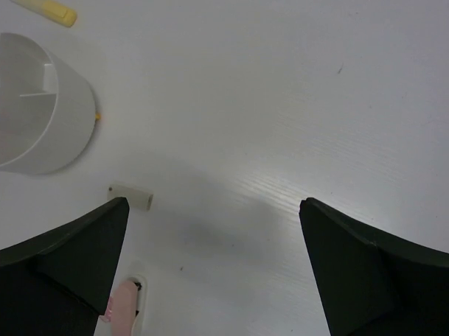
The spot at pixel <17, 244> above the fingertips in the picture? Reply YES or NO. NO
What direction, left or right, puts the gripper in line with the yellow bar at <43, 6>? left
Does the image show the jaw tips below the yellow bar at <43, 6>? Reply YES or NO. YES
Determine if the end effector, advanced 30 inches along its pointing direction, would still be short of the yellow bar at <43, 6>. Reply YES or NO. NO
